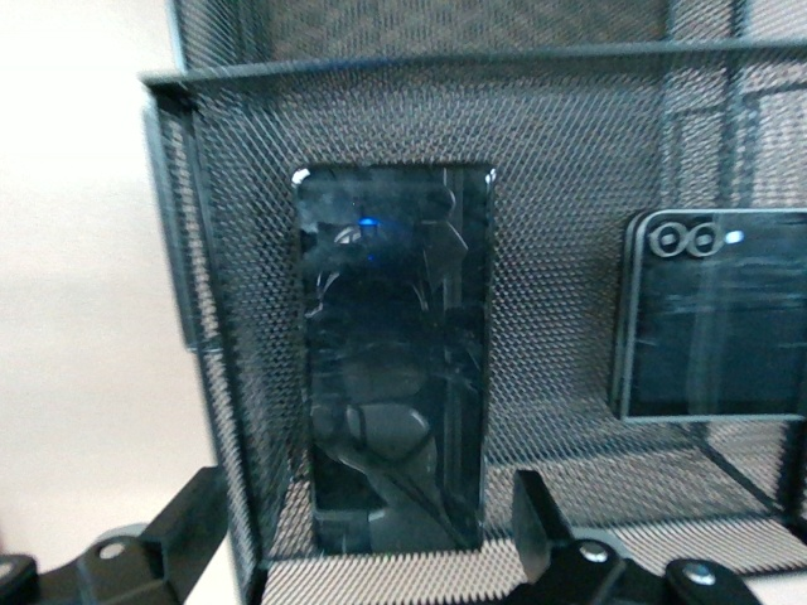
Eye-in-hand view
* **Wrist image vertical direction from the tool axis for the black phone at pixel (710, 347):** Up.
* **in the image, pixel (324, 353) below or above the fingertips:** Above.
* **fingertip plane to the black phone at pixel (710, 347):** 2.2cm.
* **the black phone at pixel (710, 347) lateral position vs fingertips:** Right by 12.6cm.
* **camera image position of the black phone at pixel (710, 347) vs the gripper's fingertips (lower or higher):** Higher.
